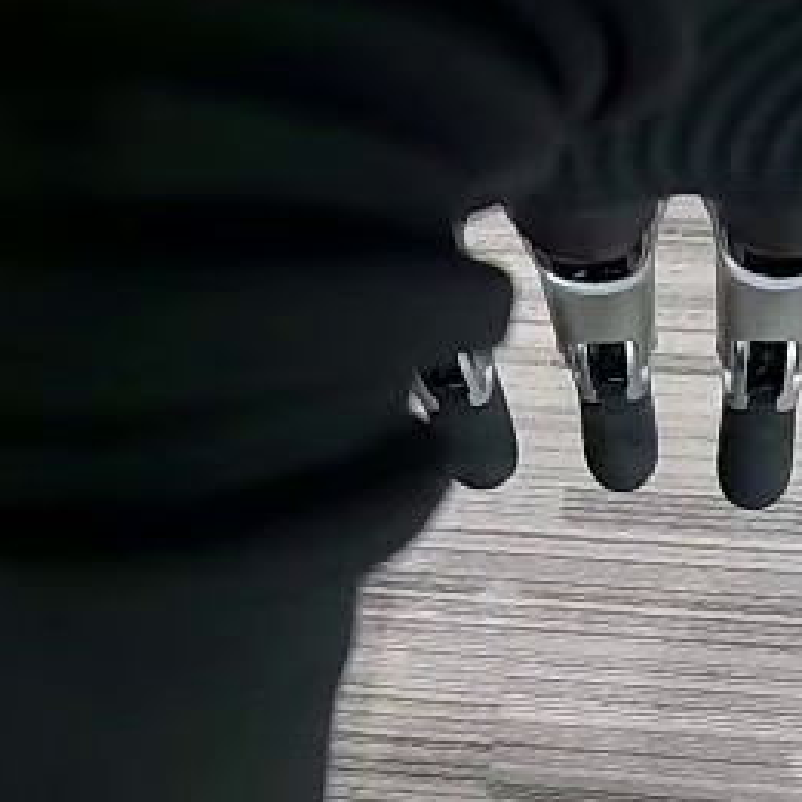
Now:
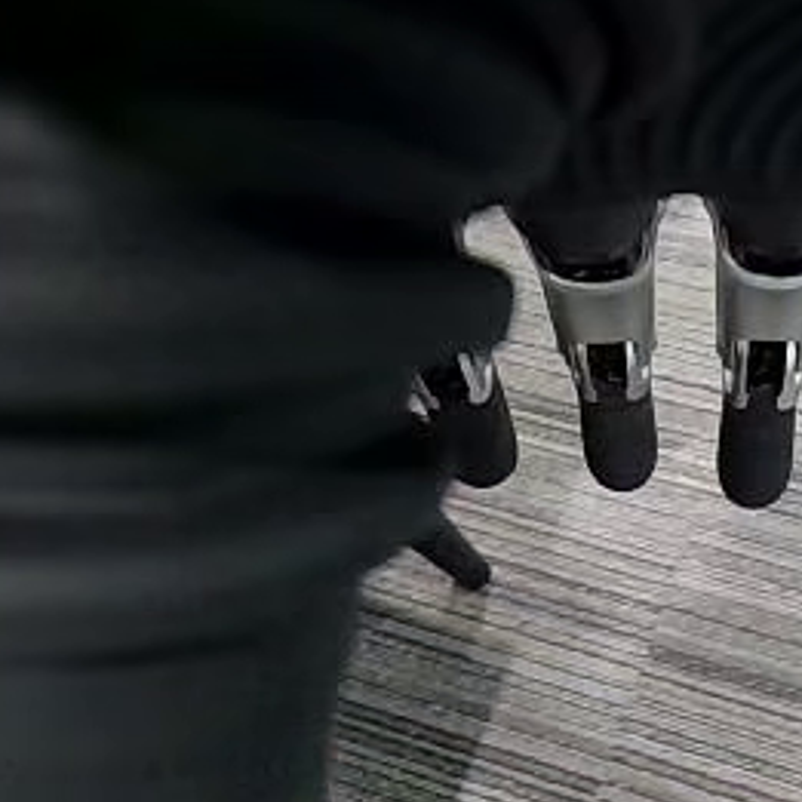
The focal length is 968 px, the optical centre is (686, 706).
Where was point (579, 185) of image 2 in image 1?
on the gripper
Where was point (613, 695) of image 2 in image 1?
out of view
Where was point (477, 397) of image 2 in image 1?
on the gripper
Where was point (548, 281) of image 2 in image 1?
on the gripper
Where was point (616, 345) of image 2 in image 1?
on the gripper
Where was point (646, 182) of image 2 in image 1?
on the gripper
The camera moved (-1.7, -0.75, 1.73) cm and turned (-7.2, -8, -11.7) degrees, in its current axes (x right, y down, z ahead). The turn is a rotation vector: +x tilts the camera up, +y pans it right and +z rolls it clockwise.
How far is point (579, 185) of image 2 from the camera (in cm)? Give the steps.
In image 1: it moves with the camera, so can't triangulate
Depth by eye ≈ 8.0 cm
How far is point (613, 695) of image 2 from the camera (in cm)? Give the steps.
In image 1: out of view, so can't triangulate
Depth by eye ≈ 59.9 cm
